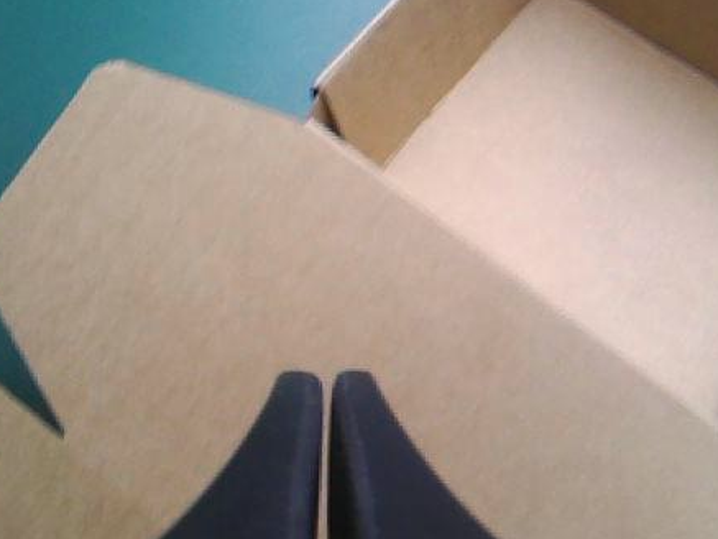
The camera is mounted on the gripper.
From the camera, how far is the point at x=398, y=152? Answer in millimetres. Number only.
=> 441
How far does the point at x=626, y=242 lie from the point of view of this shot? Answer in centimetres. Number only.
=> 42.8
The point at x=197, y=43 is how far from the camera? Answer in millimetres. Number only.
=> 459
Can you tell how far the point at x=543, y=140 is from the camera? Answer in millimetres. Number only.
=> 443
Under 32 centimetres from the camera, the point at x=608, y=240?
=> No
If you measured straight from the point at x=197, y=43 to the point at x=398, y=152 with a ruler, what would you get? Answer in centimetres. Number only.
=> 13.4
